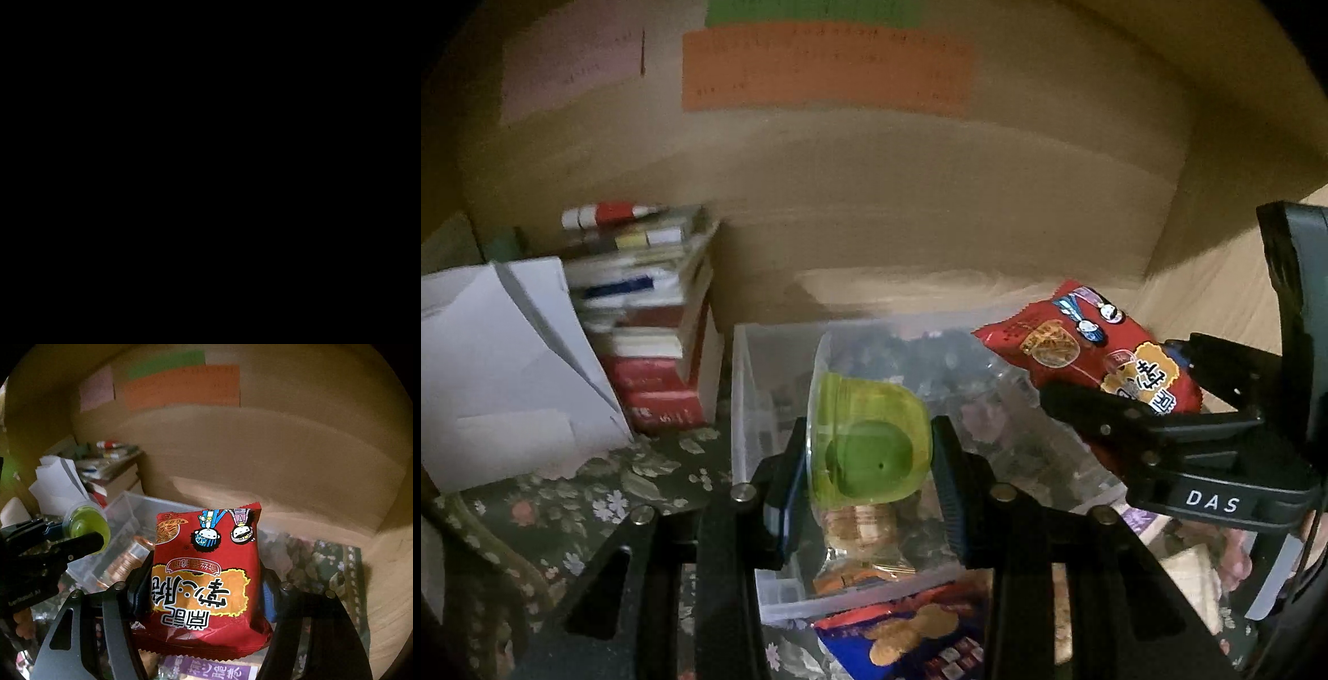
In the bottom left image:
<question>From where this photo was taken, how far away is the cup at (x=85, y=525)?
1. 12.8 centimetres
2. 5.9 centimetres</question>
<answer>1. 12.8 centimetres</answer>
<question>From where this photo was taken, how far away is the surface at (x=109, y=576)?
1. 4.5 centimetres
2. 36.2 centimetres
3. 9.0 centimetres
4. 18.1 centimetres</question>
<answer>4. 18.1 centimetres</answer>
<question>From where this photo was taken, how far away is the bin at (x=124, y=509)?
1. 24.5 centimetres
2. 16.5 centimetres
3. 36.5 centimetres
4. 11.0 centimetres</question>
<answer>1. 24.5 centimetres</answer>
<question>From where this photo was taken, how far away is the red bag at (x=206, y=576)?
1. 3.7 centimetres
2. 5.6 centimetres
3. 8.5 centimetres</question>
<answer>3. 8.5 centimetres</answer>
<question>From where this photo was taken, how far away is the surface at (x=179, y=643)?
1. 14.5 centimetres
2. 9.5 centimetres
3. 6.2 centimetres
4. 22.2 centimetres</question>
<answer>3. 6.2 centimetres</answer>
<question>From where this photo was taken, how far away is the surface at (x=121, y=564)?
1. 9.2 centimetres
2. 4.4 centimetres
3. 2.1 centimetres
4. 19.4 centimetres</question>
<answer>4. 19.4 centimetres</answer>
